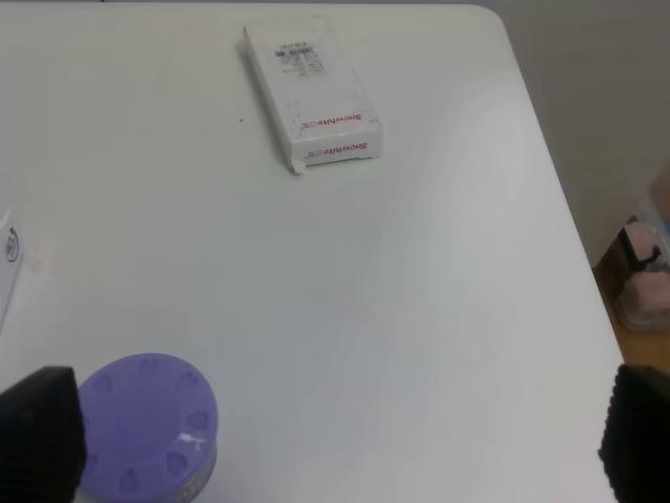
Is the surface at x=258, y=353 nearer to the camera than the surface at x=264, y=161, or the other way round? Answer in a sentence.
The nearer one is the surface at x=258, y=353.
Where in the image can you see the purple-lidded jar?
x=147, y=423
